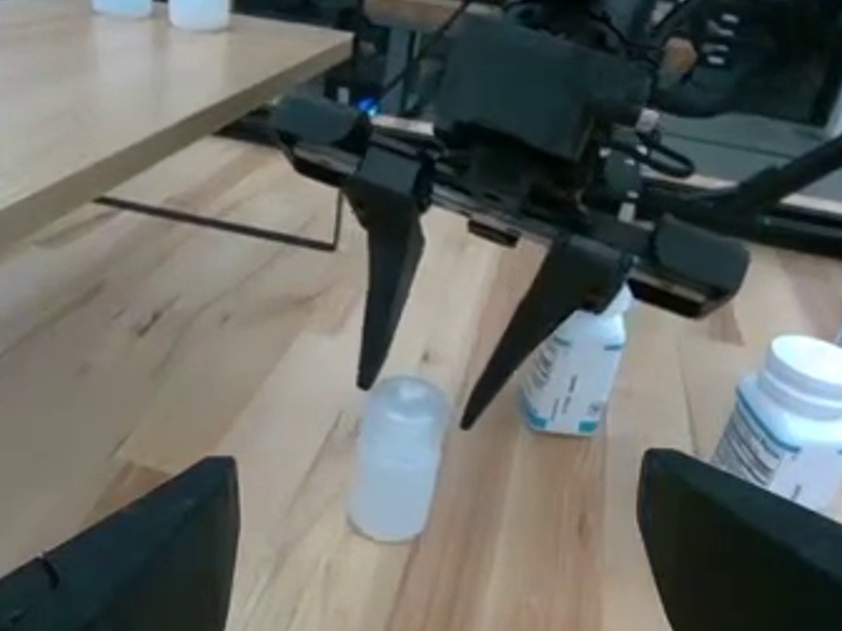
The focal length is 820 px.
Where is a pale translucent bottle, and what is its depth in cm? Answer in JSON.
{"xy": [407, 404], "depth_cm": 30.8}
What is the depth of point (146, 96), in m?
0.322
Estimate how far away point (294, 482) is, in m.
0.358
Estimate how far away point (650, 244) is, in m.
0.288
